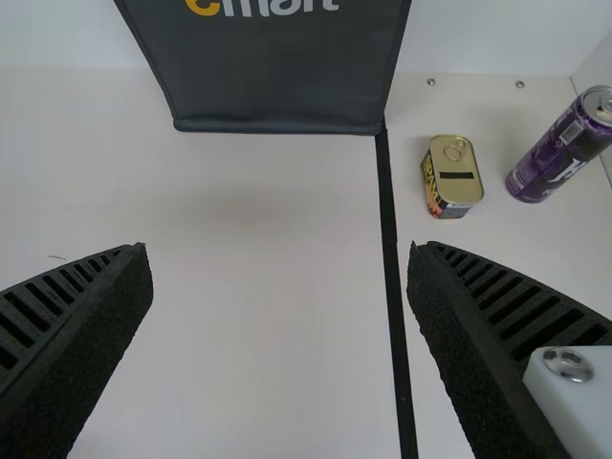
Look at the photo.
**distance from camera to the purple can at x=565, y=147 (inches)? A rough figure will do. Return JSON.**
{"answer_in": 16}

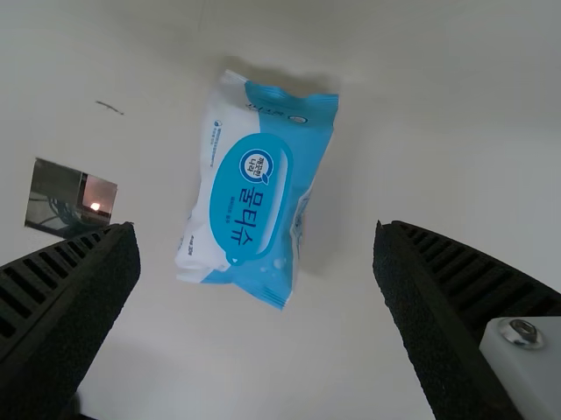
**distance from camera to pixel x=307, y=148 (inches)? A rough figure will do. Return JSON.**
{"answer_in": 8}

